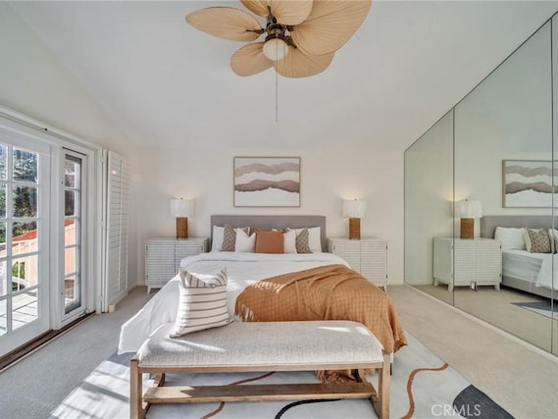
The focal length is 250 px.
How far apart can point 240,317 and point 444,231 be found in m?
3.12

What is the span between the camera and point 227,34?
1.61 metres

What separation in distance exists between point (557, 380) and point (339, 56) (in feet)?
10.5

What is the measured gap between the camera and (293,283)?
2.13 metres

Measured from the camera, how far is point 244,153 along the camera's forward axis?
4.21 m

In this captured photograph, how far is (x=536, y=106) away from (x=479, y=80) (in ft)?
2.68

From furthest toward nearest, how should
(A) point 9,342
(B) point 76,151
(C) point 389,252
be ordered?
(C) point 389,252
(B) point 76,151
(A) point 9,342

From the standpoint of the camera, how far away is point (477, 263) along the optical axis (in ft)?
10.0

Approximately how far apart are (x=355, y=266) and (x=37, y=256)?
3.91 m

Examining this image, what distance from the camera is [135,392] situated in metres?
1.40

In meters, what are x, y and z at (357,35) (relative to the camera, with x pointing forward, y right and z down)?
(2.34, 0.71, -1.59)

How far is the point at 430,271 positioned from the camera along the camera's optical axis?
3.90 m

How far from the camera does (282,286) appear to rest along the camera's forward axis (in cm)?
207

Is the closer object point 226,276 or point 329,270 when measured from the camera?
point 226,276

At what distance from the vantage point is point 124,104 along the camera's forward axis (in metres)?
3.04

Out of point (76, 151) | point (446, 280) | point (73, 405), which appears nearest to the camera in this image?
point (73, 405)

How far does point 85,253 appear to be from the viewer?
9.45ft

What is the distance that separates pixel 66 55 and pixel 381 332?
379cm

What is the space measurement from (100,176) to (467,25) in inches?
164

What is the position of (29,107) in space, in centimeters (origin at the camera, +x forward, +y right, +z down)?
(209, -218, -89)

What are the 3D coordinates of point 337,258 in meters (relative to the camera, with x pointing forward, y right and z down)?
(3.15, 0.72, 0.61)

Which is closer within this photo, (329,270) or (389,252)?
(329,270)

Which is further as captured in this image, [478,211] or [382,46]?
[478,211]
